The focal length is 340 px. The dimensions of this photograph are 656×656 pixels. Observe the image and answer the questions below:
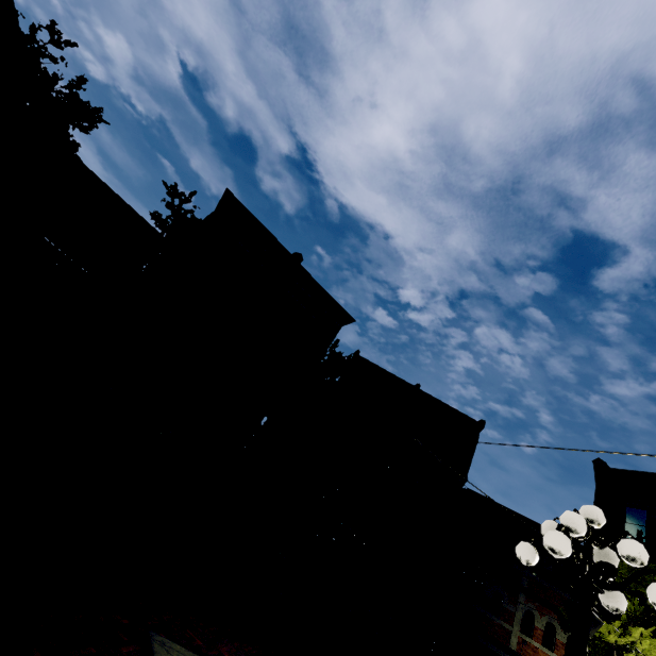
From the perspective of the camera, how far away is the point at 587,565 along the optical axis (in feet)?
12.2

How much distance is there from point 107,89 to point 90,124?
289ft

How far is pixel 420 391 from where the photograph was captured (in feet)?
80.5

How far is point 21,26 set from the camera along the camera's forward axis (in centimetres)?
6768

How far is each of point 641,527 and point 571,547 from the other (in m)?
23.4

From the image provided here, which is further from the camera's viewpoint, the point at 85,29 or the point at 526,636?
the point at 85,29

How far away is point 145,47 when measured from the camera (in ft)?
254

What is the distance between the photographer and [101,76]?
7526 centimetres

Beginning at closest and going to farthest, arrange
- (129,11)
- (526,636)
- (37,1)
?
(526,636) → (37,1) → (129,11)

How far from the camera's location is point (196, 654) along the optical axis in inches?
185

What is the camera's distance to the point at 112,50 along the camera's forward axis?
2960 inches

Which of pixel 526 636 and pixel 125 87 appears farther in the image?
pixel 125 87

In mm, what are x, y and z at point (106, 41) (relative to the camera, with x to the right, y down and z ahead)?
(-48991, -63422, 74493)

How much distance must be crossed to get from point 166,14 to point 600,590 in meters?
112

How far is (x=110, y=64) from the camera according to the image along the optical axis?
75.5m

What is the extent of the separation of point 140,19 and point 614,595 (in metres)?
112

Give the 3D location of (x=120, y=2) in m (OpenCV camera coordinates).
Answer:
(-45.47, -71.42, 73.74)

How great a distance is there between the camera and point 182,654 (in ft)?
14.6

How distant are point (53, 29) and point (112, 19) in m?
94.1

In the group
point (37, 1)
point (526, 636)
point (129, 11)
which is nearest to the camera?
point (526, 636)

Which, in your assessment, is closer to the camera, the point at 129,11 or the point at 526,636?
the point at 526,636

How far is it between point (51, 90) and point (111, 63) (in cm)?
8976

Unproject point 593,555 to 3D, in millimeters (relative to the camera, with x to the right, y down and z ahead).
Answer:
(3105, 2655, 4024)
